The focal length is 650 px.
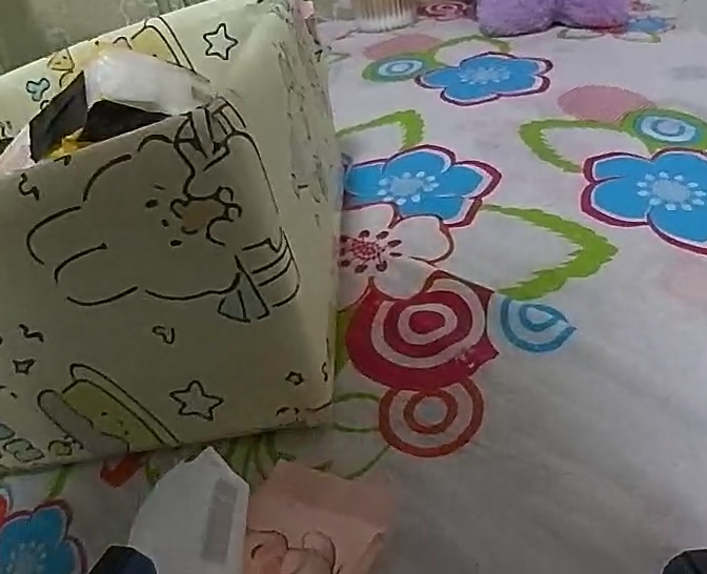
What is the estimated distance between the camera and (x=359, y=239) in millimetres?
255

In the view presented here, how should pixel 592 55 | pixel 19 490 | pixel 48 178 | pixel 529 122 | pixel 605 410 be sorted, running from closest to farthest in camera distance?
pixel 48 178 → pixel 605 410 → pixel 19 490 → pixel 529 122 → pixel 592 55

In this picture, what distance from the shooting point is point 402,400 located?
7.18 inches

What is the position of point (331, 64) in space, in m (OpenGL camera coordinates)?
(-0.018, 0.163, -0.456)

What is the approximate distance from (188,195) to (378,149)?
199 millimetres

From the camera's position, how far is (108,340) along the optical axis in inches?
6.01

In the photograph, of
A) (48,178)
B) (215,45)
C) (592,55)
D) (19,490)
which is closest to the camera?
(48,178)

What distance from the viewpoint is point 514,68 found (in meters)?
0.380

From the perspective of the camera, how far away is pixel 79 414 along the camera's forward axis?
169 mm

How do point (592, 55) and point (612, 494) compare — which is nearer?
point (612, 494)

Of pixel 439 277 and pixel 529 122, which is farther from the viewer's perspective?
pixel 529 122

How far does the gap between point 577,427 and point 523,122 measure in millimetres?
196

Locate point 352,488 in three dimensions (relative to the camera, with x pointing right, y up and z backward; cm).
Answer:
(-0.1, -5.1, -16.1)

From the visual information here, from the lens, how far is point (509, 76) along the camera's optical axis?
0.371m

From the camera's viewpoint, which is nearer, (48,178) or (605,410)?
(48,178)

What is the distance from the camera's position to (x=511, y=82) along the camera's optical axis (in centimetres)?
36.2

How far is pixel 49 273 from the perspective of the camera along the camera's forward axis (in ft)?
0.460

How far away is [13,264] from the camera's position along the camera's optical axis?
0.138 metres

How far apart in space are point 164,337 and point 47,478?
0.263ft

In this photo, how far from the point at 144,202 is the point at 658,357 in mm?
143

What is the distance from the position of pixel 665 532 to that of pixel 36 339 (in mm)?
161

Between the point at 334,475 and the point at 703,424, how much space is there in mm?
100

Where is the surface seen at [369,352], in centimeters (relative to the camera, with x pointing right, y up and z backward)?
(0.5, -2.0, -20.1)
